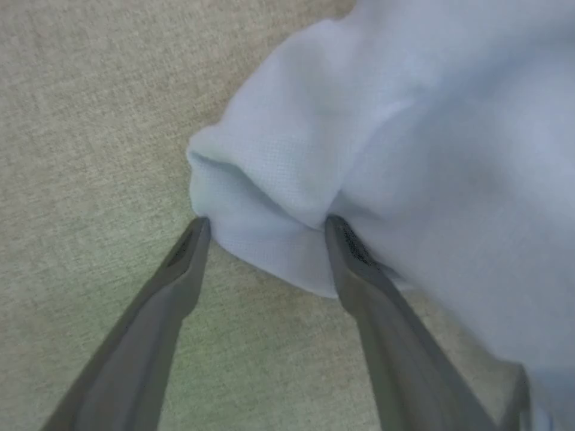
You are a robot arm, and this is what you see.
The depth of pixel (97,254) is 0.092 m.
Between pixel (352,336) and pixel (95,123), the greater distance from the camera belongs to pixel (352,336).
Between pixel (269,303) and pixel (154,328), the greater distance from the camera belongs to pixel (269,303).
In the real scene, pixel (178,259) and pixel (154,328) are separated by 0.024 m, point to point.
The z-distance from the camera to pixel (90,403) is 0.049 m.
